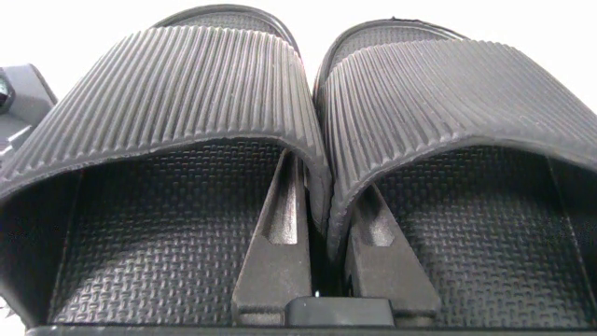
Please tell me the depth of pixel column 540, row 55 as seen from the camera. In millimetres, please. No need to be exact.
approximately 394 mm

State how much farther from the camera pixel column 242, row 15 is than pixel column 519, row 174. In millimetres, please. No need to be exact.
approximately 37 mm

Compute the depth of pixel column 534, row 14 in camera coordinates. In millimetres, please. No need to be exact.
approximately 414 mm

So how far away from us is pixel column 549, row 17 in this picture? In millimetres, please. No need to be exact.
approximately 409 mm

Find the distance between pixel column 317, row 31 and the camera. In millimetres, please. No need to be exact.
approximately 525 mm

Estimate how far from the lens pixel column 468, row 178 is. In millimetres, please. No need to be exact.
approximately 107 mm

